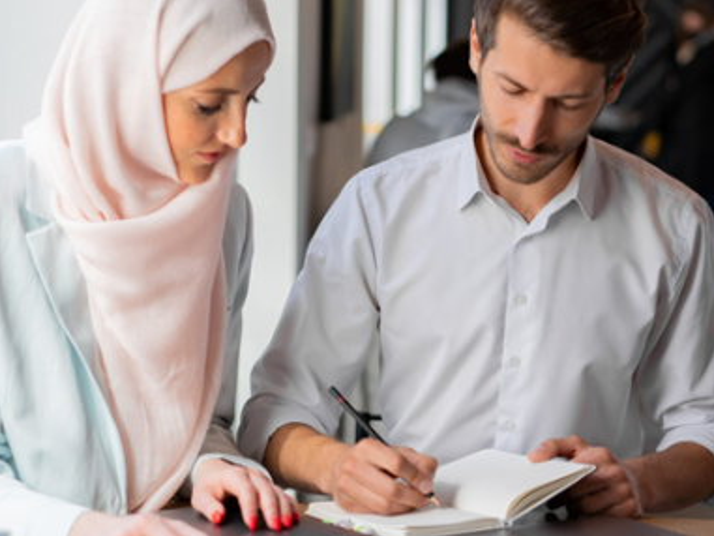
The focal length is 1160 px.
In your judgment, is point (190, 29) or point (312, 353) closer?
point (190, 29)

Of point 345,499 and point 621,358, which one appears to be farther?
point 621,358

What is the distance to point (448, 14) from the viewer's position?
1172cm

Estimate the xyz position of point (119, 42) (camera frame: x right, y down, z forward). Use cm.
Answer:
(-28, -26, 135)

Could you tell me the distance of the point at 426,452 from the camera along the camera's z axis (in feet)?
5.80

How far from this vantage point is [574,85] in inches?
63.2

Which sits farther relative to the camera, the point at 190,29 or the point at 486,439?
the point at 486,439

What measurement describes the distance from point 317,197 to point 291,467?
2856mm

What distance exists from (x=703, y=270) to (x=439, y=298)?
40 centimetres

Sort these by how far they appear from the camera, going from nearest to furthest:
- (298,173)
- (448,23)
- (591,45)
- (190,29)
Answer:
1. (190,29)
2. (591,45)
3. (298,173)
4. (448,23)

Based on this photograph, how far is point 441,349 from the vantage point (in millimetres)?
1748

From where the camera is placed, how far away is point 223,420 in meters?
1.62

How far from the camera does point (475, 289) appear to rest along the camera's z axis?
174 cm

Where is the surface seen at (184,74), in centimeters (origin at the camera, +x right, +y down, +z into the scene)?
(-20, -23, 135)

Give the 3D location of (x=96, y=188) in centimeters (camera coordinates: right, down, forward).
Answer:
(-31, -9, 137)

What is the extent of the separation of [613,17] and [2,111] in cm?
103

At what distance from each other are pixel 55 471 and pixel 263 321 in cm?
191

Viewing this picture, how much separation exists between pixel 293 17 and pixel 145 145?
1938 millimetres

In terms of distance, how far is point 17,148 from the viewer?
1.42m

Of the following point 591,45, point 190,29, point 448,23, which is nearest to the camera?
point 190,29

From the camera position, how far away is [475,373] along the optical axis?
173 centimetres

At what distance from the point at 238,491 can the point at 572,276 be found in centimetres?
67

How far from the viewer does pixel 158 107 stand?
136 cm
